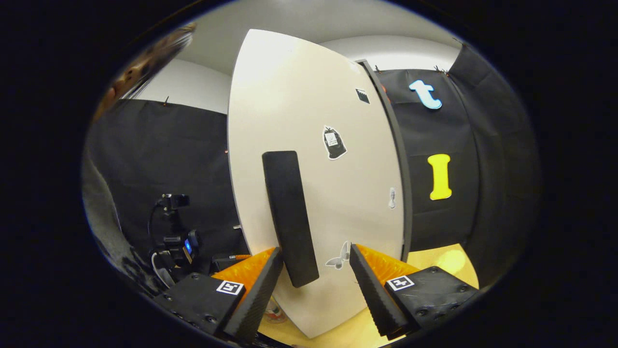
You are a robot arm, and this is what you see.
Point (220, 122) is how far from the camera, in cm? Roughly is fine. The depth is 117 cm.
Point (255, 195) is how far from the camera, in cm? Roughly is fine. The depth is 12 cm.
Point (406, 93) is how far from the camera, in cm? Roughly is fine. The depth is 72 cm.
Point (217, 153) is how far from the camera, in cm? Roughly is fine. The depth is 111 cm.
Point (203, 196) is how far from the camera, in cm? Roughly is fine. The depth is 97 cm.
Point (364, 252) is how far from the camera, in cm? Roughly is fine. The depth is 12 cm.
